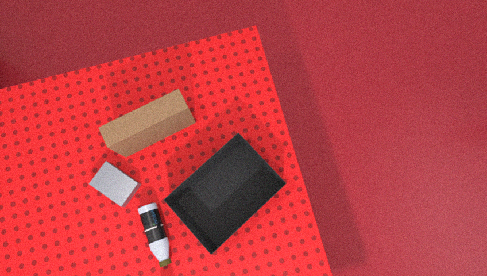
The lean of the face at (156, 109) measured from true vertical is 90 degrees.
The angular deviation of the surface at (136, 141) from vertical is 0 degrees.
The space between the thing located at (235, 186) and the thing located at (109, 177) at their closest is 0.090 m.
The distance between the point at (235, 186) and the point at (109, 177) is 0.323 m.
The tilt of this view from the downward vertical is 12 degrees.
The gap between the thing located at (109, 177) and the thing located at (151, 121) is 0.034 m.
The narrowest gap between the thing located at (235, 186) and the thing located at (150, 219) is 0.032 m.
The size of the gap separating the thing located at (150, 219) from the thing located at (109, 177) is 0.037 m.
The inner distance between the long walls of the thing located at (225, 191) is 0.167 m.
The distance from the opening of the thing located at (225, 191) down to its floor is 0.094 m.
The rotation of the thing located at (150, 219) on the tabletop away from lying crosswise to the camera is 69 degrees.
